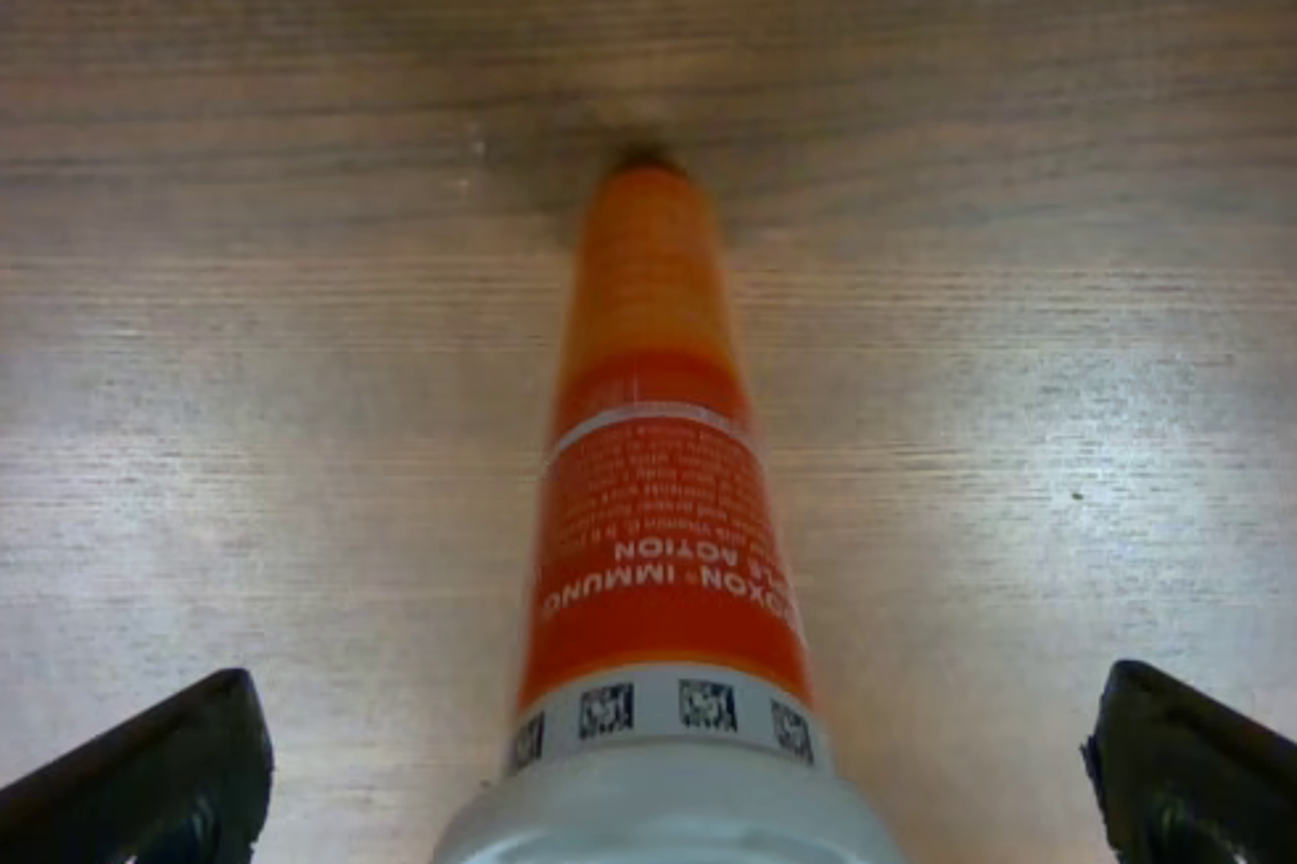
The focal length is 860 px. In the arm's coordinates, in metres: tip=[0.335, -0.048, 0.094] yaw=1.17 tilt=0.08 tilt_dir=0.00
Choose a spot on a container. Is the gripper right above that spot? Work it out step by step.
Container: pixel (672, 786)
Spot straight below the gripper: (673, 316)
Error right in the picture ≈ -0.002 m
Error up in the picture ≈ 0.025 m (measured parallel to the ground, though from here the point appears below the landing spot)
Picture right, in the arm's axes = (cos(yaw), sin(yaw)) = (cos(1.17), sin(1.17)) = (0.390, 0.921)
Picture up, in the arm's axes = (-sin(yaw), cos(yaw)) = (-0.921, 0.390)
Move = error right × picture right + error up × picture up = -0.002 × (0.390, 0.921) + 0.025 × (-0.921, 0.390) = (-0.024, 0.008) m
Goal = tip + move = (0.335, -0.048) + (-0.024, 0.008) = (0.311, -0.040) m
Distance to move = √((-0.024)² + 0.008²) = 0.025 m
Lined up (within 0.02 m)? 0.025 ≥ 0.02, so no
